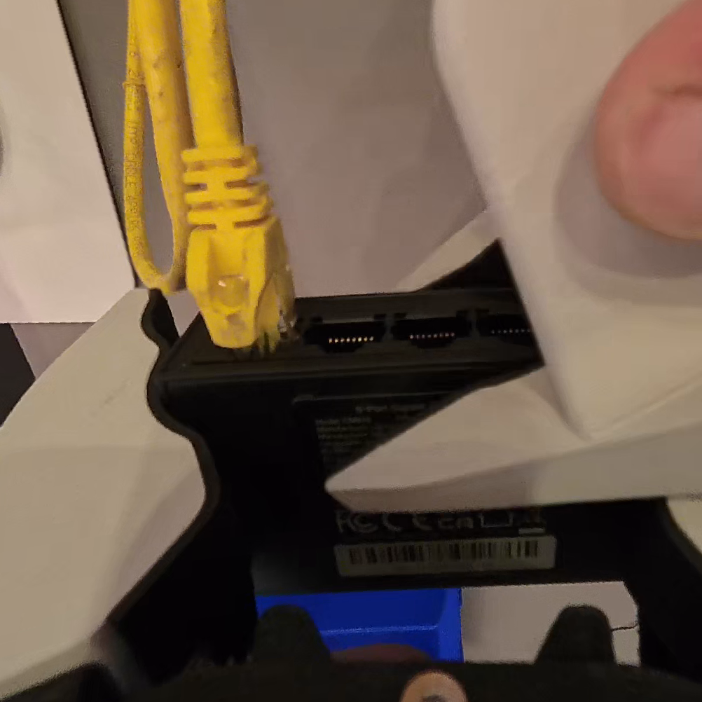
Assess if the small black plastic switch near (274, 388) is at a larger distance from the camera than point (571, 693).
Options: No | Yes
Yes
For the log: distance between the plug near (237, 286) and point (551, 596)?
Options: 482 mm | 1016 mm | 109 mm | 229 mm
482 mm
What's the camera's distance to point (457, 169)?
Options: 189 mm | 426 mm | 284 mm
284 mm
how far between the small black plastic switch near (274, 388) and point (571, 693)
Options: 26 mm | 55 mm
55 mm
